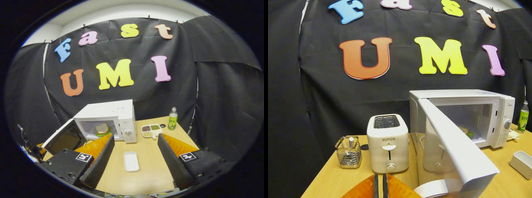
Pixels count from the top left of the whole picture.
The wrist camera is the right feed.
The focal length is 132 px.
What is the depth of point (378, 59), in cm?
67.9
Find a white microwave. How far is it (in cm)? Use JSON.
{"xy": [495, 110], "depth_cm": 37.0}
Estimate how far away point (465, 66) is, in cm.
69.9
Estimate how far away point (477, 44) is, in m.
0.638
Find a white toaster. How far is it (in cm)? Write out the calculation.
Position in the image: (387, 144)
Opposite edges: (368, 146), (409, 141)
Span in pixels = sqrt((409 - 368)^2 + (146 - 141)^2) = 41 px
Physical span ≈ 11.3 cm
Distance = focal length * physical span / span in pixels = 132 * 11.3 / 41 = 36.4 cm
